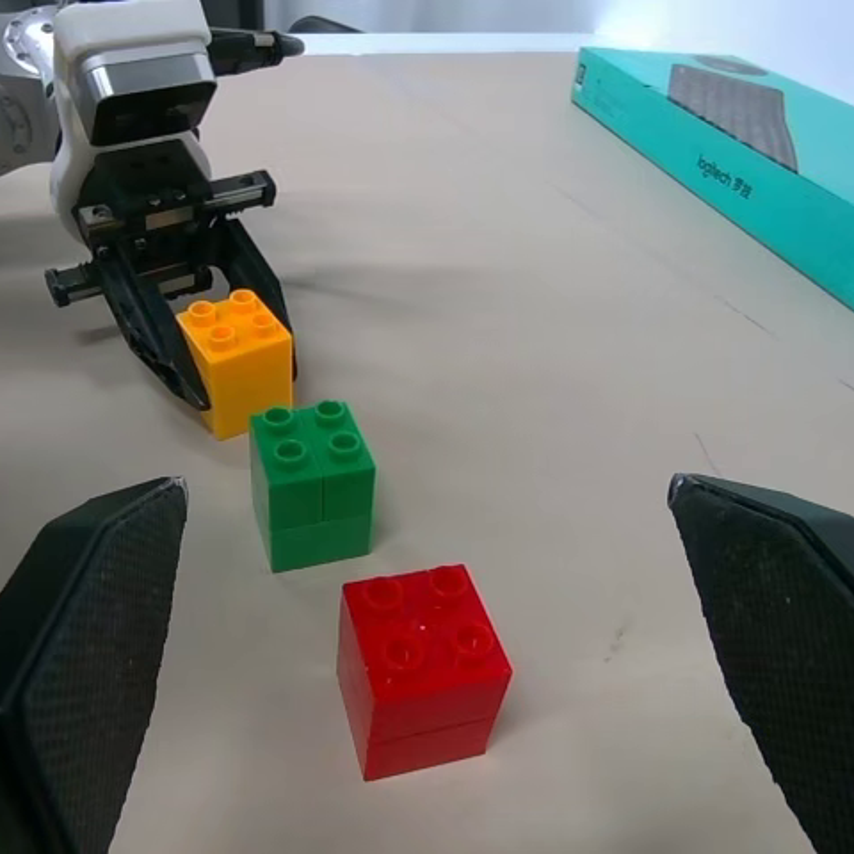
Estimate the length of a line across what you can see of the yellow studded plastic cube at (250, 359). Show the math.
Physical span ≈ 3.0 cm
Opposite edges: (200, 372), (292, 349)
Apparent span = √((292 - 200)² + (372 - 349)²) = 95 px
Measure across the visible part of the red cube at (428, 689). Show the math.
Physical span ≈ 4.3 cm
Opposite edges: (402, 576), (445, 759)
Apparent span = √((445 - 402)² + (759 - 576)²) = 188 px
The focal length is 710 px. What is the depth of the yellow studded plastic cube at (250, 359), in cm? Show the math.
Distance = focal length · physical span / apparent span = 710 · 3.0 / 95 = 22.4 cm
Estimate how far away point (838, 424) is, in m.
0.276
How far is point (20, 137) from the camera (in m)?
0.287
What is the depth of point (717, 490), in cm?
8.8
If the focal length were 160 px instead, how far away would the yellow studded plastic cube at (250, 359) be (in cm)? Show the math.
Distance = focal length · physical span / apparent span = 160 · 3.0 / 95 = 5.1 cm
